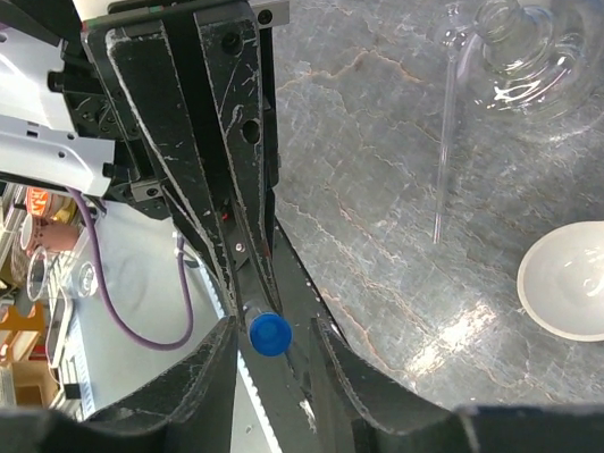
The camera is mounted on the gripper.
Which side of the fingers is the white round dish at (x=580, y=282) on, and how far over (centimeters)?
17.2 centimeters to the right.
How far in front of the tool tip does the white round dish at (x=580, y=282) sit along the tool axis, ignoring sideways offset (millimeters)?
71 millimeters.
